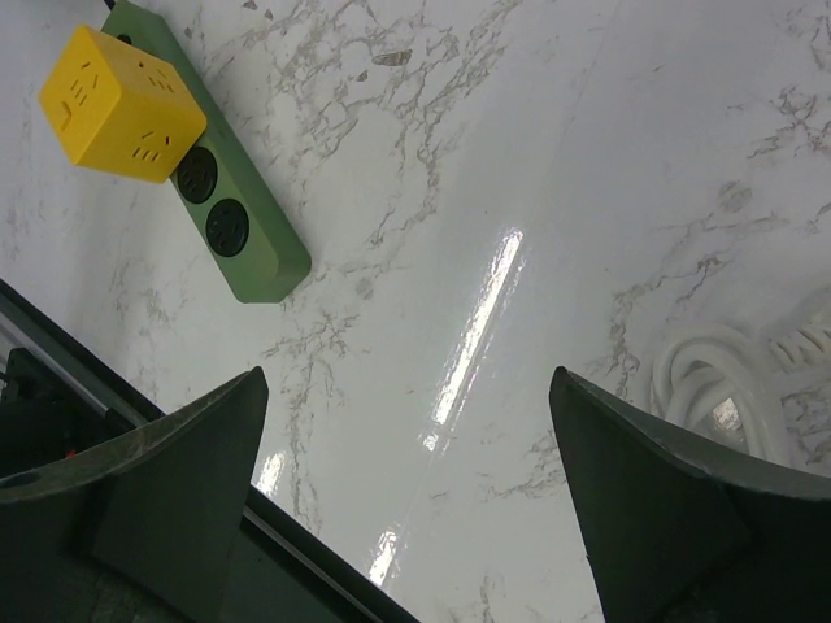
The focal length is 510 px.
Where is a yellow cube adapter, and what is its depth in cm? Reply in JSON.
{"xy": [122, 113], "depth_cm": 28.0}
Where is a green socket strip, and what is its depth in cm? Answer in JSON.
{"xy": [264, 260], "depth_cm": 30.7}
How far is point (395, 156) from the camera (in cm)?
29.5
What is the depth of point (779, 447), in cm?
20.8
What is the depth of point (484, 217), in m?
0.271
